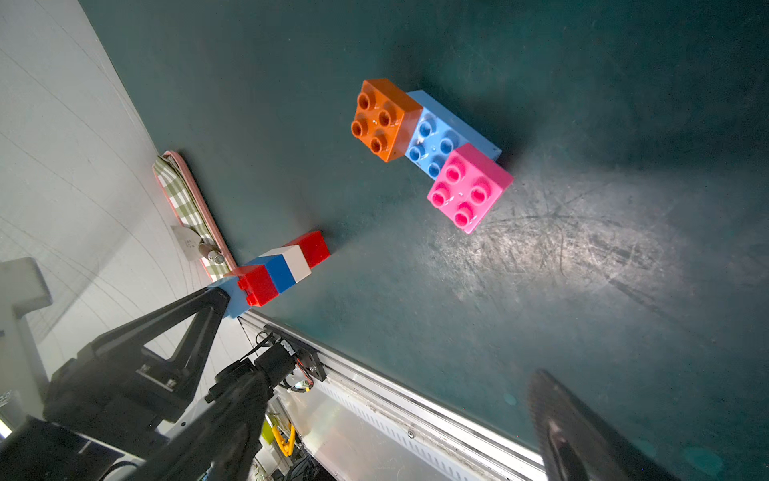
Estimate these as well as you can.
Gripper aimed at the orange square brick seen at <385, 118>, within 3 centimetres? No
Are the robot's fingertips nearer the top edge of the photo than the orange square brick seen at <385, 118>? No.
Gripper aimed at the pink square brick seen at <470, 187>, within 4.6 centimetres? No
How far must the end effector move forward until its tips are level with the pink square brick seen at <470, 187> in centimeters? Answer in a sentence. Depth-wise, along the approach, the pink square brick seen at <470, 187> lies in front of the fingers by 7.3 centimetres.
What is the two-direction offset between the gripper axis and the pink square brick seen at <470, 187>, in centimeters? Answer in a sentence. To line the gripper up with the pink square brick seen at <470, 187> in its own frame, it should move 4.1 centimetres right and 4.7 centimetres up.
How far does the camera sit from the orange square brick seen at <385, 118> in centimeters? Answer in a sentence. The scene depth at the orange square brick seen at <385, 118> is 15.5 centimetres.
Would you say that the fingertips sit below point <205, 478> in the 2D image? No.
